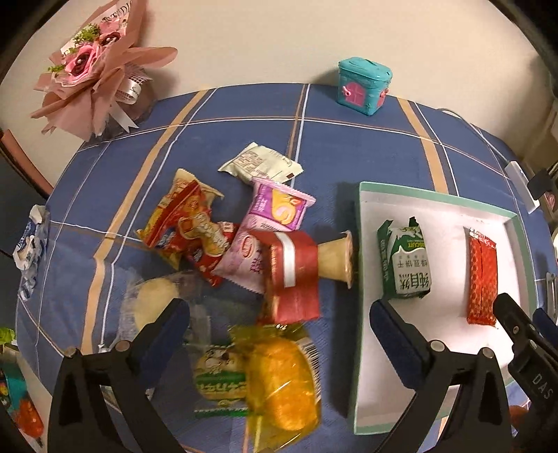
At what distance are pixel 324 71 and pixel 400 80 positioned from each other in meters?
0.164

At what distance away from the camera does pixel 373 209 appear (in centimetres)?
21.4

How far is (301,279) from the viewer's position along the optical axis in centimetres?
15.8

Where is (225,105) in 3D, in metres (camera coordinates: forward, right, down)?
(0.332, -0.097, -0.249)

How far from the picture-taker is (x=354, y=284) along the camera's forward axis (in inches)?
7.30

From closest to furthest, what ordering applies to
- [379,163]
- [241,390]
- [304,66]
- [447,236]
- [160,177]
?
[241,390] → [447,236] → [379,163] → [160,177] → [304,66]

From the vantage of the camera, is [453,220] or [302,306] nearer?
[302,306]

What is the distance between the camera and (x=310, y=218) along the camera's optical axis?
21.8 centimetres

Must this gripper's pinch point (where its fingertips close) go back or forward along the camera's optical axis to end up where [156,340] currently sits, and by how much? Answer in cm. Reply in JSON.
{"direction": "back", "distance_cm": 6.4}

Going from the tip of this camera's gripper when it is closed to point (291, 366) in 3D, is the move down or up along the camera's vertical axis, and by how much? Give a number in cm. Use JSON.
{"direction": "down", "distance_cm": 4.9}

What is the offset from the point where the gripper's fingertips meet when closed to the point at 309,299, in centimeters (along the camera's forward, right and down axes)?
(2.9, 2.4, 1.2)

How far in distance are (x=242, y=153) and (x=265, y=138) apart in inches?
1.58

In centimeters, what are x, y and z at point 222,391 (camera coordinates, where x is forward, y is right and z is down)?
(13.6, -4.5, 12.1)

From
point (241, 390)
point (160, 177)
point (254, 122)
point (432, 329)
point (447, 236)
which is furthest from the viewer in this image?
point (254, 122)

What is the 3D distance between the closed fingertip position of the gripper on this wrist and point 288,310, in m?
0.029

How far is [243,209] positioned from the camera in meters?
0.230

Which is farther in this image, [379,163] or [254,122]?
[254,122]

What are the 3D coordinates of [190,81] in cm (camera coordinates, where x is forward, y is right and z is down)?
(36.3, -20.2, -36.5)

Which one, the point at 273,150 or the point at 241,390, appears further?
the point at 273,150

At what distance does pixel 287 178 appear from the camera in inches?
9.21

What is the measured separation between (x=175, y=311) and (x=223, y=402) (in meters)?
0.108

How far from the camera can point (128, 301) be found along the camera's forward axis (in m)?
0.144

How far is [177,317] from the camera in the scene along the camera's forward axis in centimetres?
8.6

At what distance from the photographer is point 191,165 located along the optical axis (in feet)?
0.877

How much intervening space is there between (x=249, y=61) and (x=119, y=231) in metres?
0.399

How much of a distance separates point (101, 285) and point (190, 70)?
460mm

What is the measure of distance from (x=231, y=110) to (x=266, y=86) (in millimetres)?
114
